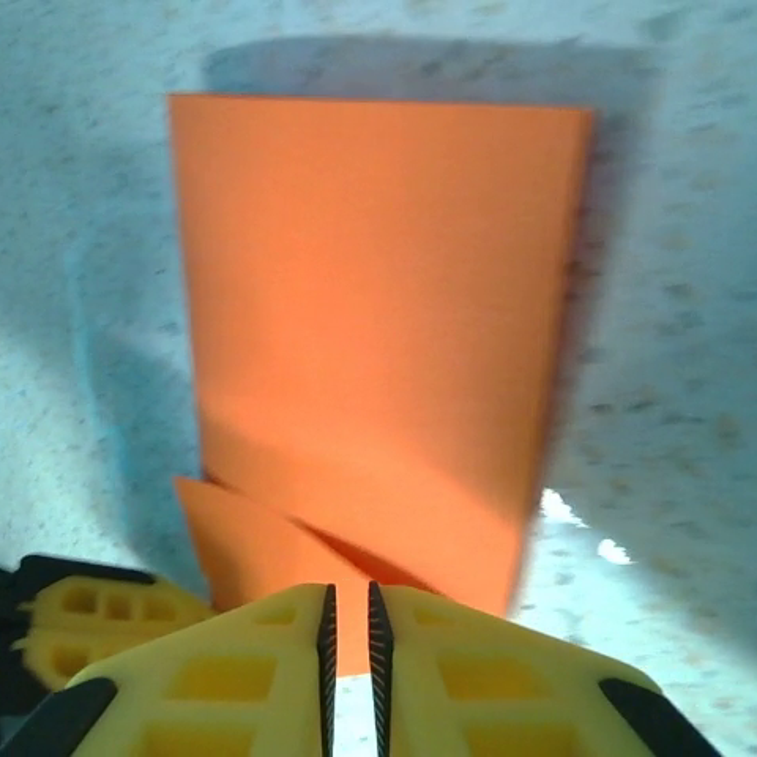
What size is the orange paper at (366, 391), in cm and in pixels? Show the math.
Actual span: about 9.5 cm
Opposite edges: (358, 566), (381, 103)
Apparent span = sqrt((381 - 358)^2 + (566 - 103)^2) = 464 px
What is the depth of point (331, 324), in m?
0.122
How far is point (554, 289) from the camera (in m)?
0.092
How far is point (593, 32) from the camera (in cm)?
8.2
